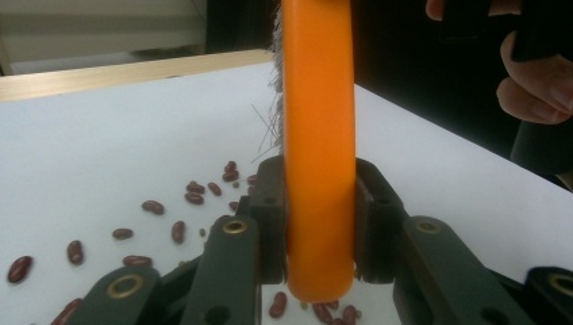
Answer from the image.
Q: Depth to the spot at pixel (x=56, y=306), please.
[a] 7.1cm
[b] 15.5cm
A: b
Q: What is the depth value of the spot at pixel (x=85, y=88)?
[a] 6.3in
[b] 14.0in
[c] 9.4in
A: b
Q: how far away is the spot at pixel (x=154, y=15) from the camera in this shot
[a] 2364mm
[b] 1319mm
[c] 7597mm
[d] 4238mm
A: b
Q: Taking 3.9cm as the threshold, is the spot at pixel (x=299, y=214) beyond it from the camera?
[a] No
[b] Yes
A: b
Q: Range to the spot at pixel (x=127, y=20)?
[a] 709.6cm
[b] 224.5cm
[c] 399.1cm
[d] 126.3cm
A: d
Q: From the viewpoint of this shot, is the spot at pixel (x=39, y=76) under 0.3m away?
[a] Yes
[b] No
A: b
